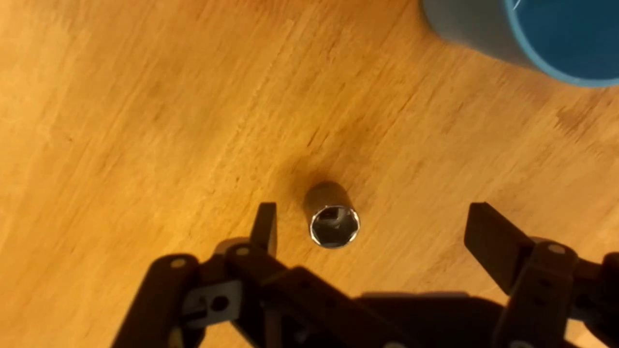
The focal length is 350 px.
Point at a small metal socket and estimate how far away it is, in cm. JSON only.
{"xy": [334, 224], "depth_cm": 18.5}
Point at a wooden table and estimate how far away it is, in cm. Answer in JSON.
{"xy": [144, 121], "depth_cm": 17.7}
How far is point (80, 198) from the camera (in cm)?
18.8
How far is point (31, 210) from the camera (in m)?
0.187
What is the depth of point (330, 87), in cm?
18.0
